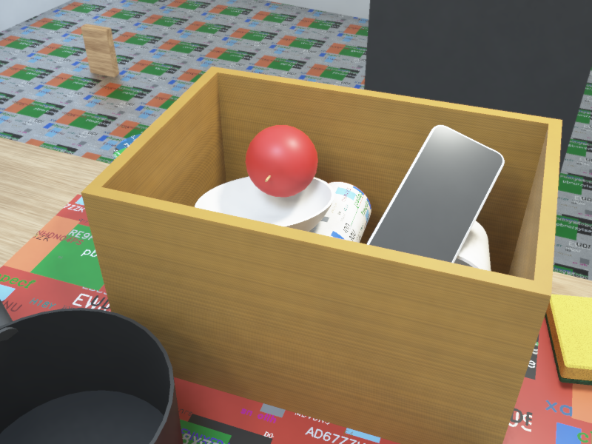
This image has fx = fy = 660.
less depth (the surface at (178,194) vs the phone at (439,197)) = the phone at (439,197)
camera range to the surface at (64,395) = 65.2 cm
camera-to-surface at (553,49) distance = 158.9 cm
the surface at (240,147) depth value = 78.7 cm
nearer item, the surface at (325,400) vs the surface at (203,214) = the surface at (203,214)
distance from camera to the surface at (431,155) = 61.9 cm
